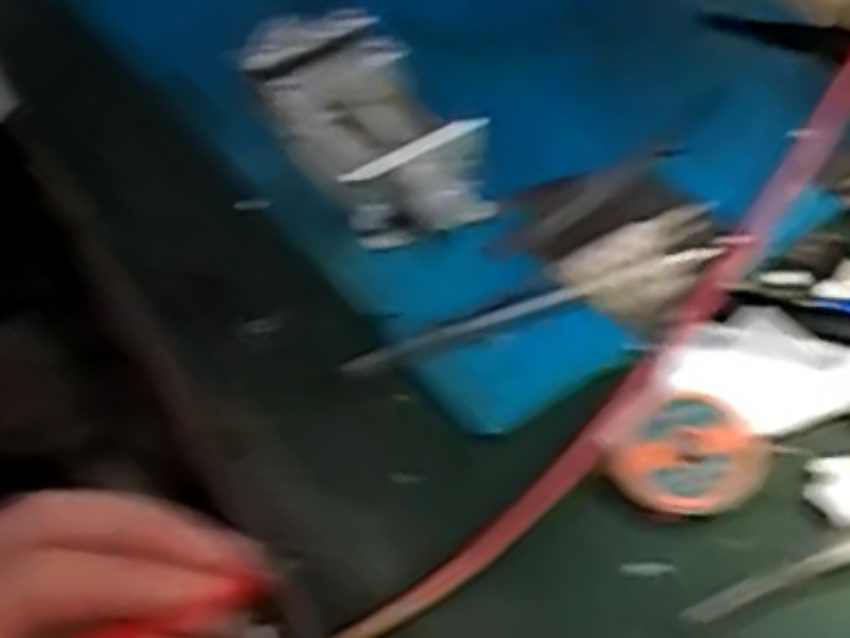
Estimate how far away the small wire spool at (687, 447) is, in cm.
42.6
